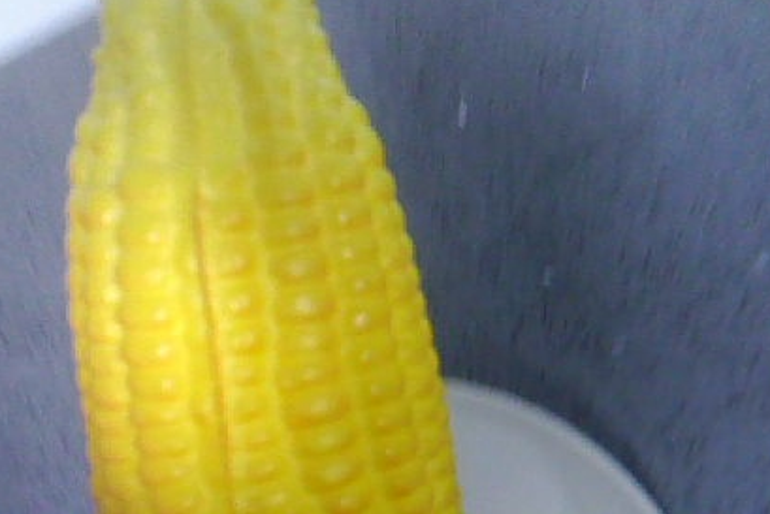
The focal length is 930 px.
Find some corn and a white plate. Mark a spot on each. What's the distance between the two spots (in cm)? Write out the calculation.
Corn: pixel (262, 388), depth ≈ 9.7 cm
White plate: pixel (550, 501), depth ≈ 31.4 cm
Gap across the image ≈ 9.9 cm
Depth gap = 31.4 - 9.7 = 21.7 cm
Total distance = sqrt(gap across the image^2 + depth gap^2) = sqrt(9.9^2 + 21.7^2) = 23.9 cm
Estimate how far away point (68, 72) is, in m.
0.477
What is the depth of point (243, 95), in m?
0.102
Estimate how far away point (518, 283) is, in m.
0.352
